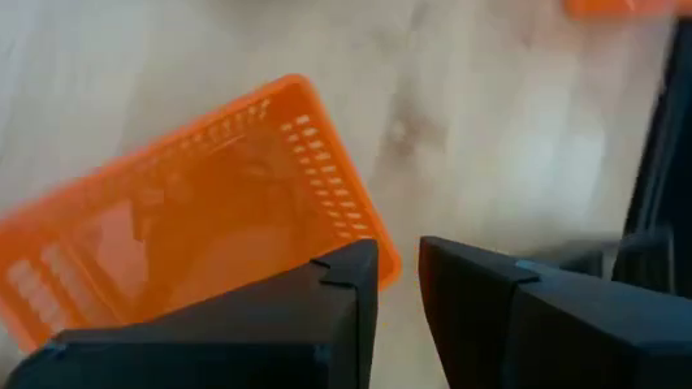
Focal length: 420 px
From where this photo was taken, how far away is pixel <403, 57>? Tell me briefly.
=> 26.4 centimetres, roughly.
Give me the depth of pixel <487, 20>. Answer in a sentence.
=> It's about 28.6 centimetres away.
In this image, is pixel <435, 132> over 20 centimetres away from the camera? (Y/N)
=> Y
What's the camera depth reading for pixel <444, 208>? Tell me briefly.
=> About 28.1 centimetres.
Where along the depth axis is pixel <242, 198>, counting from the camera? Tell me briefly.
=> Roughly 23.2 centimetres from the viewpoint.
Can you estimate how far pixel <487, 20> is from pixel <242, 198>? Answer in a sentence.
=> I get 20.4 centimetres.
